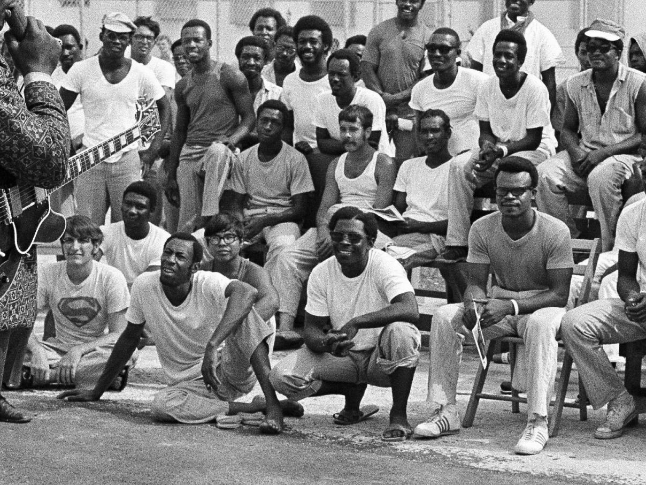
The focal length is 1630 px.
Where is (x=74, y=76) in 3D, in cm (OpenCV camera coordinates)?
(-194, -129, 1286)

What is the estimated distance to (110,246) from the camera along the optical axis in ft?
35.7

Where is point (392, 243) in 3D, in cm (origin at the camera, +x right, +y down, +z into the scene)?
(47, 1, 1089)

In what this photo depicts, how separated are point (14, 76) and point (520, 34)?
7099 mm

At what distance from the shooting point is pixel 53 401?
32.4 feet

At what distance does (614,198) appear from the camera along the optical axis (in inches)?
407

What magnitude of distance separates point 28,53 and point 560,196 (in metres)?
6.57

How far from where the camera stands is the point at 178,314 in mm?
9575

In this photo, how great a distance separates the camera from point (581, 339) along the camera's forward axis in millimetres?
8810

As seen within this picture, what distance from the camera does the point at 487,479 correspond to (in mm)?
7858

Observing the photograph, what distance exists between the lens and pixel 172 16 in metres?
32.6

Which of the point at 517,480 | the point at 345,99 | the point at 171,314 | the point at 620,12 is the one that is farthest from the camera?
the point at 620,12

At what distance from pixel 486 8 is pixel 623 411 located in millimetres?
20429

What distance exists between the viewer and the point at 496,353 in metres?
9.33

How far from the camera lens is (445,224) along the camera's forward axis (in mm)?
10855

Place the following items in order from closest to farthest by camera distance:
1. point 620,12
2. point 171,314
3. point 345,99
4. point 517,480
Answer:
1. point 517,480
2. point 171,314
3. point 345,99
4. point 620,12

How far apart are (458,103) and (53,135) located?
7.54 m

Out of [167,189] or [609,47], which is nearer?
[609,47]

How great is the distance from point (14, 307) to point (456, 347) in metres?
5.08

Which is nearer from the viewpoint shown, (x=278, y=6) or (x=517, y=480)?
(x=517, y=480)

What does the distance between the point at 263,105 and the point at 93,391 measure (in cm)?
277

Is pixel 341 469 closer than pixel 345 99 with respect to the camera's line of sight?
Yes

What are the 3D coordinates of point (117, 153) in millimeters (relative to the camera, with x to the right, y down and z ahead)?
(-558, -243, 4474)
